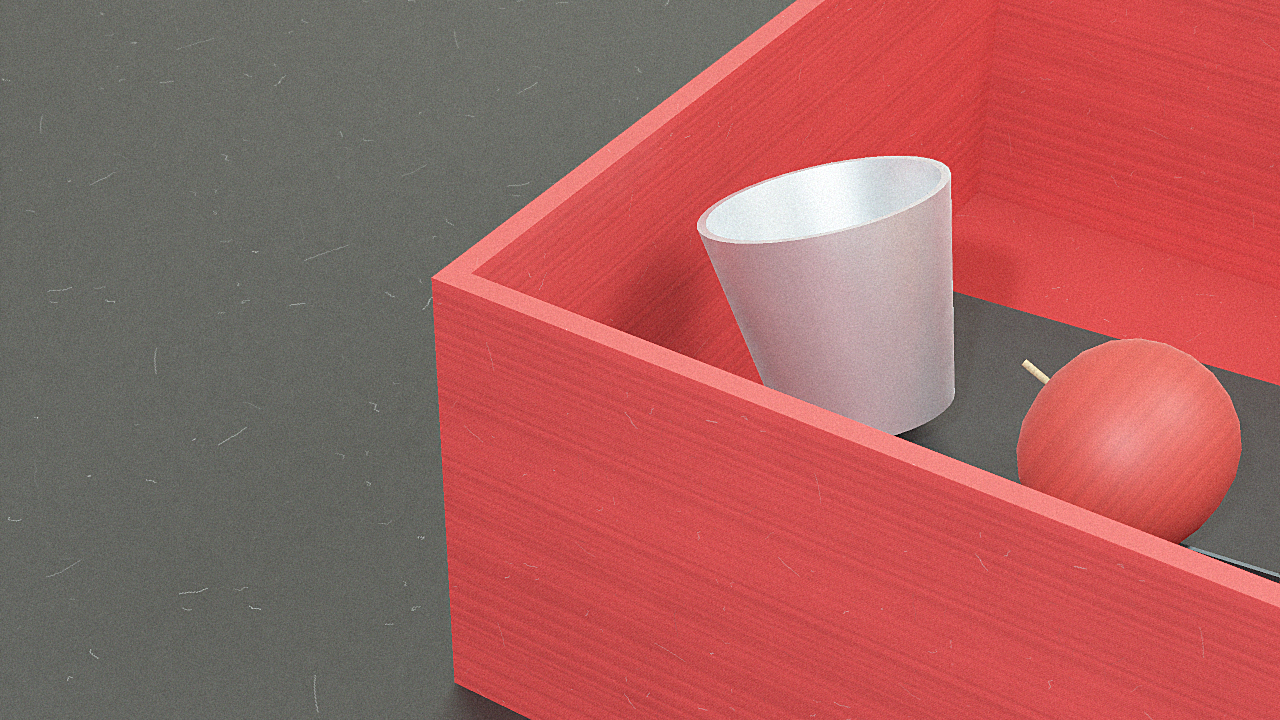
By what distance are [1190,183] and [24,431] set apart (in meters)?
0.503

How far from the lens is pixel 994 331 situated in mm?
841

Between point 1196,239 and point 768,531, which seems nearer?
point 768,531

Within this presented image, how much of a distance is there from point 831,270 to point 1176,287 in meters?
0.324

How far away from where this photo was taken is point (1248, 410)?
0.813 m

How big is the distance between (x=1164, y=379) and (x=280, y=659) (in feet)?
1.057

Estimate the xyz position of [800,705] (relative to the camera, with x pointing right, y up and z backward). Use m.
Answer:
(0.049, -0.106, -0.697)

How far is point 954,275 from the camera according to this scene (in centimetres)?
99.8

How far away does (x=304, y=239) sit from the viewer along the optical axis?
3.358 ft

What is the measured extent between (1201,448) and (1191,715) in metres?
0.110

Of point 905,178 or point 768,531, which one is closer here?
point 768,531

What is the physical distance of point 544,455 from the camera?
2.316 feet

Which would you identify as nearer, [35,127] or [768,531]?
[768,531]

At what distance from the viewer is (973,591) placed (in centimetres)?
63.2

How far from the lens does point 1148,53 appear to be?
96.8 centimetres

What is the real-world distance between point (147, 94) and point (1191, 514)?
0.623m

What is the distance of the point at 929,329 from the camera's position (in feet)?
2.429

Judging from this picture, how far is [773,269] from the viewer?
2.373ft

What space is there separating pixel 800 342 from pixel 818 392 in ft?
0.063

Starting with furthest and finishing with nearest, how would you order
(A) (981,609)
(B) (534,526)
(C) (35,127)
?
1. (C) (35,127)
2. (B) (534,526)
3. (A) (981,609)

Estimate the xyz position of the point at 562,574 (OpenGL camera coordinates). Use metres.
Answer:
(-0.025, -0.069, -0.730)

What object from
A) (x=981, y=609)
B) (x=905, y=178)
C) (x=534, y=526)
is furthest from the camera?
(x=905, y=178)

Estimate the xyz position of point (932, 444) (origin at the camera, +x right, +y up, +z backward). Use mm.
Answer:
(100, -29, -777)
